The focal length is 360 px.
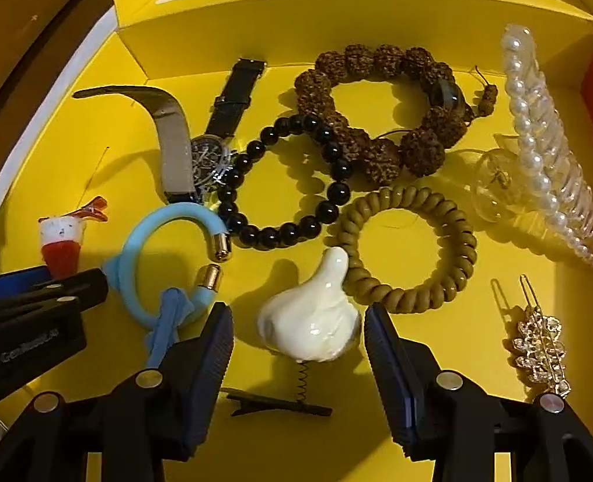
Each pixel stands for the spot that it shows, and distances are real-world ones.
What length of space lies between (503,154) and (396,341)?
0.09 meters

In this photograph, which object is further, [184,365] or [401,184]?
[401,184]

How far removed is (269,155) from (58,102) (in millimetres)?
147

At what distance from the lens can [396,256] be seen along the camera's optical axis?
0.14m

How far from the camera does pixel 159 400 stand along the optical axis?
0.235 feet

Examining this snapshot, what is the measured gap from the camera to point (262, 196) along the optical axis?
0.568ft

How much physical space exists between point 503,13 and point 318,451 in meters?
0.23

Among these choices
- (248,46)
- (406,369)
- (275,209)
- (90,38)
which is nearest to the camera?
(406,369)

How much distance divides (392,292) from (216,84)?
7.14 inches

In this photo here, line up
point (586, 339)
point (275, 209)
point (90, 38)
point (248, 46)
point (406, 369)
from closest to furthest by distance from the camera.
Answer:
point (406, 369) → point (586, 339) → point (275, 209) → point (248, 46) → point (90, 38)

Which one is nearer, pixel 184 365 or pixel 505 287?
pixel 184 365

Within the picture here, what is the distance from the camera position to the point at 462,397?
0.224ft

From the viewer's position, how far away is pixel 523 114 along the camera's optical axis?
93 millimetres

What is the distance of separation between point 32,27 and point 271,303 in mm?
992

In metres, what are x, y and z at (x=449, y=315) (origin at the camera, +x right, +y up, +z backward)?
(0.058, -0.029, -0.129)

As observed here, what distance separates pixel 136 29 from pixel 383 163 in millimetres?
202

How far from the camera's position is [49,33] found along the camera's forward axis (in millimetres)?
692

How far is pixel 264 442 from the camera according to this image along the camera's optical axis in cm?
12.5

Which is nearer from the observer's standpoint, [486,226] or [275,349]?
[275,349]

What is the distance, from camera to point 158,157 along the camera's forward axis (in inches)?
8.17

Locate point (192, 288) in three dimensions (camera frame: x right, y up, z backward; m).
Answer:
(-0.047, -0.022, -0.161)

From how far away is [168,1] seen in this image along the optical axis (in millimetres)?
210

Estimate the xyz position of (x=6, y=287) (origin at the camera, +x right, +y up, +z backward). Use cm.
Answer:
(-14.6, -2.6, -13.9)
